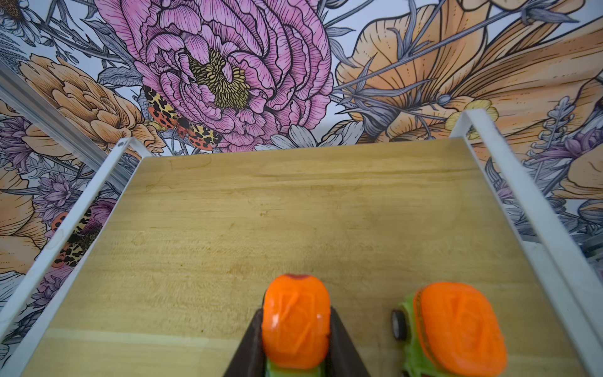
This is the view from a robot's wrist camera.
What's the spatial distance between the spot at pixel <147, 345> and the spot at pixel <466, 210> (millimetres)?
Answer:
Around 210 millimetres, point to point.
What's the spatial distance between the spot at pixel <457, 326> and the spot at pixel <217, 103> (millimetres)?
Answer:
Around 415 millimetres, point to point.
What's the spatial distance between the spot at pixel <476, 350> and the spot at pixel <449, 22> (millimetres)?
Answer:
Around 286 millimetres, point to point.
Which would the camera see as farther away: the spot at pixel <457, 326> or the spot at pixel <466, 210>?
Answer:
The spot at pixel <466, 210> is the farther one.
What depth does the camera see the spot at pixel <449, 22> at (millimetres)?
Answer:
Somewhere near 222 millimetres.
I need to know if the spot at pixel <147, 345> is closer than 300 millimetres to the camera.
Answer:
Yes.
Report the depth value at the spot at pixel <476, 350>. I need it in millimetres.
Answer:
Around 73 millimetres.
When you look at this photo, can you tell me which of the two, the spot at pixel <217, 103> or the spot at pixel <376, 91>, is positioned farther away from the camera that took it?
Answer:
That would be the spot at pixel <217, 103>.
